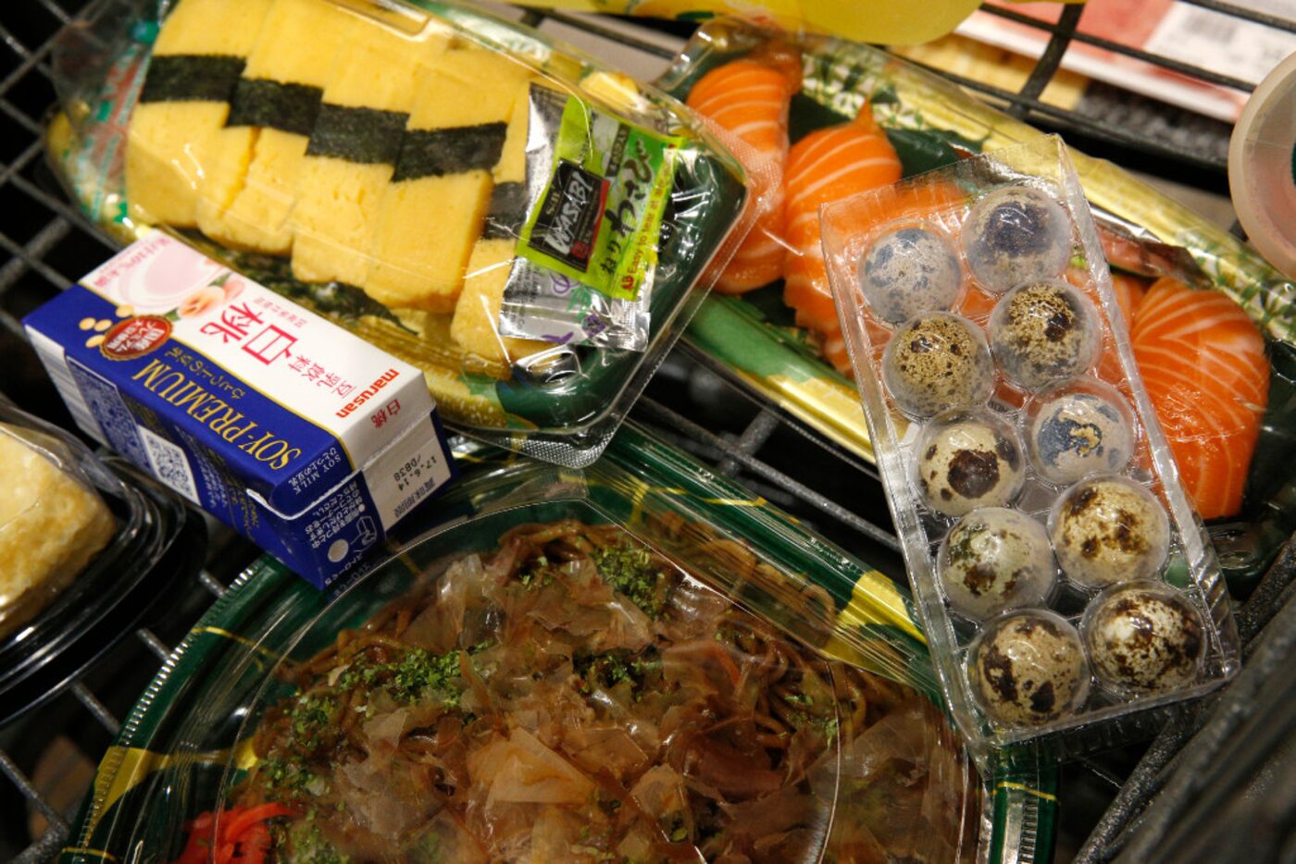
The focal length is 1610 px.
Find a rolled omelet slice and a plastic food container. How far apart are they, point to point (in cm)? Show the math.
Rolled omelet slice: pixel (496, 256), depth ~ 42.6 cm
Plastic food container: pixel (1024, 453), depth ~ 38.3 cm
Gap across the image ~ 14.0 cm
Depth gap = 42.6 - 38.3 = 4.3 cm
Straight-line distance = sqrt(gap across the image**2 + depth gap**2) = sqrt(14.0**2 + 4.3**2) = 14.6 cm
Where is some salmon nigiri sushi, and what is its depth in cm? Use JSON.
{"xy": [766, 139], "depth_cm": 45.9}
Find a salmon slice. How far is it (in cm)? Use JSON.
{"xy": [1202, 388], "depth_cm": 39.5}
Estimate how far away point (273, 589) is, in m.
0.399
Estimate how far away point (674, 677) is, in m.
0.363
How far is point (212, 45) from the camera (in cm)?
46.5
